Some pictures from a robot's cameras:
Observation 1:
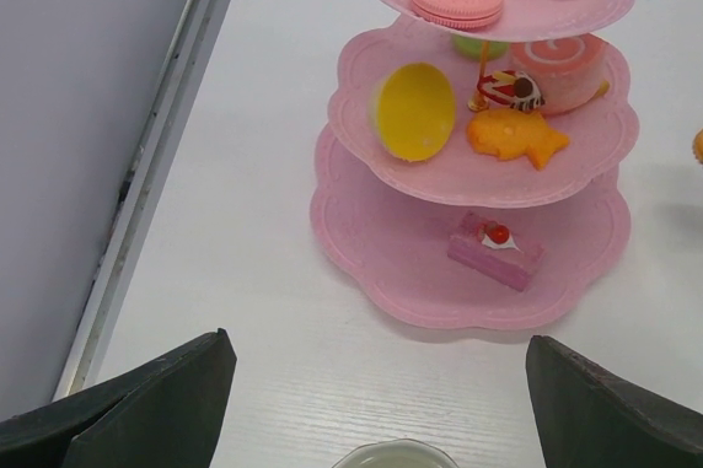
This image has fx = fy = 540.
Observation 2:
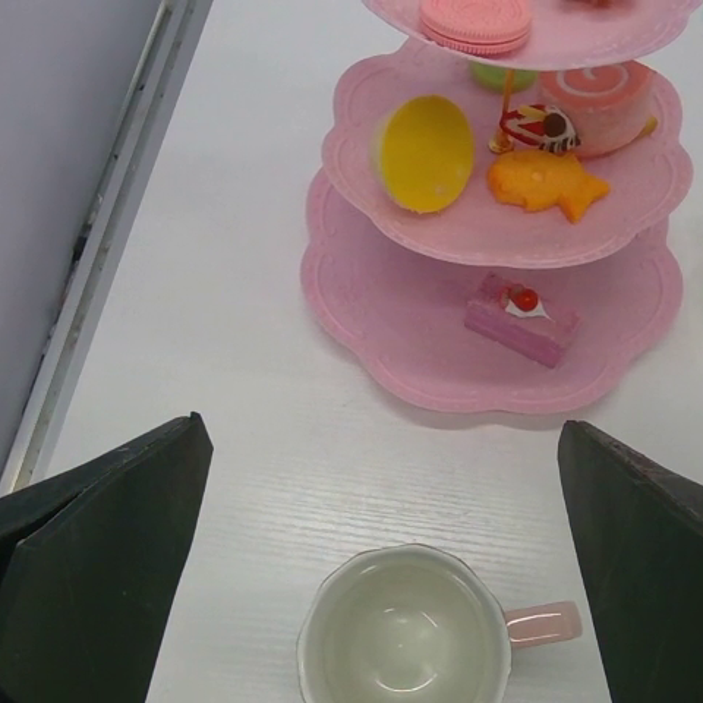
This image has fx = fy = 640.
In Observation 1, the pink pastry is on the right.
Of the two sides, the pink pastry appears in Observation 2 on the right.
